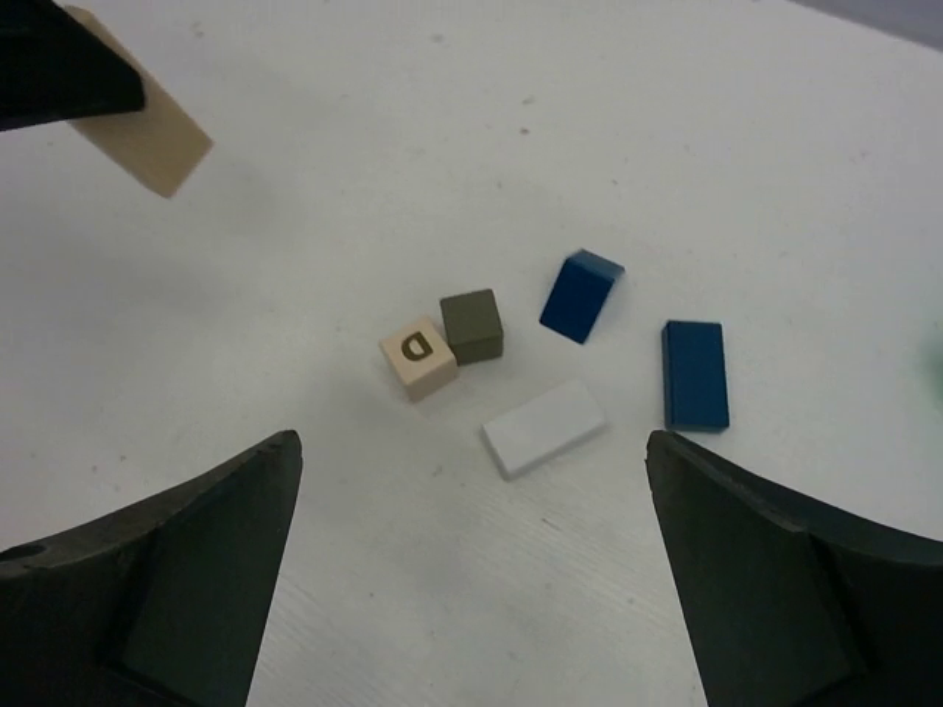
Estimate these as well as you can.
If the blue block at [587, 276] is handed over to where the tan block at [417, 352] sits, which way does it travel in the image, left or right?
left
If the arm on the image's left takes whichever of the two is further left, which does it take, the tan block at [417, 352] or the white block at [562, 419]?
the tan block
